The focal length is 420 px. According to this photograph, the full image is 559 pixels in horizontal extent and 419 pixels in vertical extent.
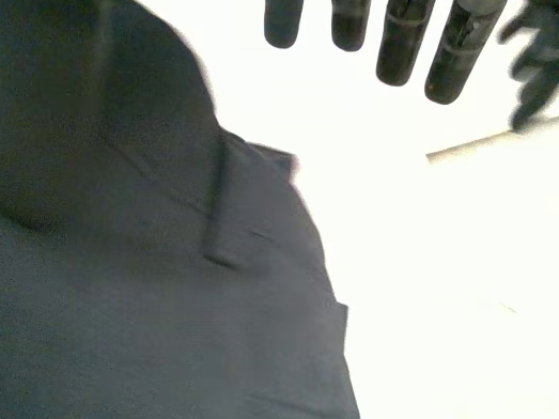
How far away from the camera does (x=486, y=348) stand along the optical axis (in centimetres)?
67.2

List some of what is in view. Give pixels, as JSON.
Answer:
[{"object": "shorts", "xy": [143, 338]}]

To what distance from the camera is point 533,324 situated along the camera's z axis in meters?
0.654

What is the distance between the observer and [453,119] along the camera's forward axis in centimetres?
83.2

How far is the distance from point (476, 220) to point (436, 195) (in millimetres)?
100

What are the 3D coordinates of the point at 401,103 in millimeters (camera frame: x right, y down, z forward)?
(234, -205, 810)

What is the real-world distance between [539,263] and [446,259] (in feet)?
0.476

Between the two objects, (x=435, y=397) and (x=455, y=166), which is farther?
(x=455, y=166)

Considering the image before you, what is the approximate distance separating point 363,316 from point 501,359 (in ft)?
0.914

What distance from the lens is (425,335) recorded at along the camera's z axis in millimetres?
631

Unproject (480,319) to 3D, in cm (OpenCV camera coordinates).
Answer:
(32.8, 17.9, 69.9)

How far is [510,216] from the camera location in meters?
0.756

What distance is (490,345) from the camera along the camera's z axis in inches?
26.48

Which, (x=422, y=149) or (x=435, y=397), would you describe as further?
(x=422, y=149)

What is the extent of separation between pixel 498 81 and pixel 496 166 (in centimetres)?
16.2

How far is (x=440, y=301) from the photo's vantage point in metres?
0.713

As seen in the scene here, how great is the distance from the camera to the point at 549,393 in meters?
0.601
